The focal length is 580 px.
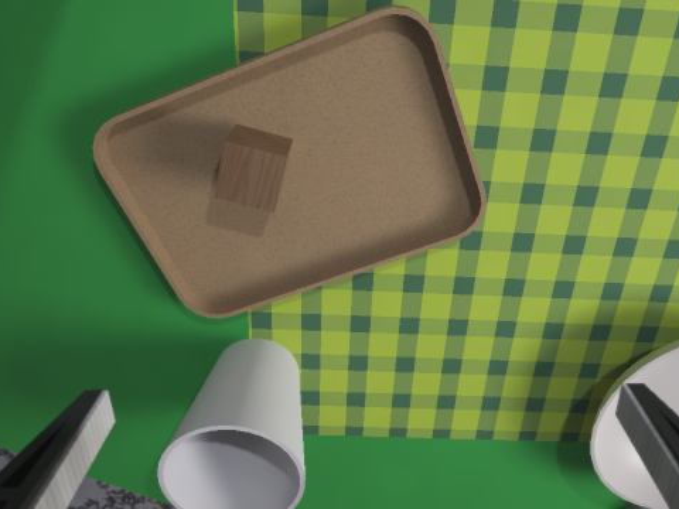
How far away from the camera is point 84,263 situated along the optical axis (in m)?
0.395

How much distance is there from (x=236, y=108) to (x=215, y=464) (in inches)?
9.06

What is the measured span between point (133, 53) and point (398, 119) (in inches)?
5.98

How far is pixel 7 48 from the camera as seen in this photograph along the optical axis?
333mm

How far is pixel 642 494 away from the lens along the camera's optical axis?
440 millimetres

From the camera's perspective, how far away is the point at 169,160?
357 millimetres

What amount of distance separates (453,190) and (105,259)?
0.756 feet

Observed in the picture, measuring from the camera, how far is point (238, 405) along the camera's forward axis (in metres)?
0.344

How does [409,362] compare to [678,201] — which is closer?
[678,201]

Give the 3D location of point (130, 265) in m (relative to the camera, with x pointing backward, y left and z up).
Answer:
(-0.395, 0.137, -0.007)

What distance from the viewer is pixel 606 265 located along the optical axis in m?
0.384

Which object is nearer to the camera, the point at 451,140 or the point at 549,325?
the point at 451,140

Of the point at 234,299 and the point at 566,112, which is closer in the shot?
the point at 566,112

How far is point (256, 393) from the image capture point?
14.08 inches

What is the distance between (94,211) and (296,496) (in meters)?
0.216

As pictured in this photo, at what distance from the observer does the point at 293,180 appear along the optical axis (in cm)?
36.0

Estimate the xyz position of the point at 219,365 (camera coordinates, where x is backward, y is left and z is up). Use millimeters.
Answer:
(-398, 80, -74)
